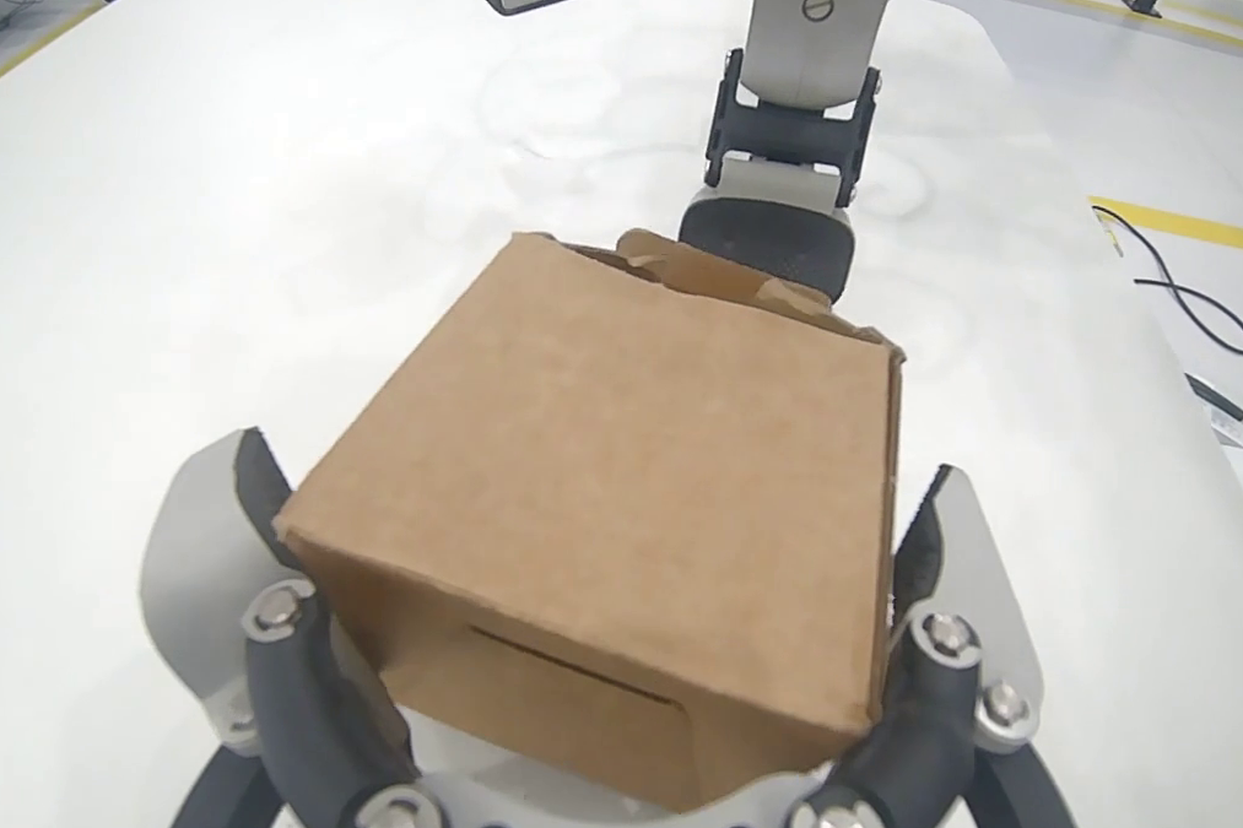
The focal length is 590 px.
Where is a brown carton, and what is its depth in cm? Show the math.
Position in the image: (604, 528)
Edge pixels: (367, 407), (885, 606)
Apparent span = √((885 - 367)² + (606 - 407)²) = 555 px
True span ≈ 8.2 cm
Distance = focal length × true span / apparent span = 590 × 8.2 / 555 = 8.7 cm
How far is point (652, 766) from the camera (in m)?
0.10
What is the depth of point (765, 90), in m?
0.17
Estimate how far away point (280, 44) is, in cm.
31.6
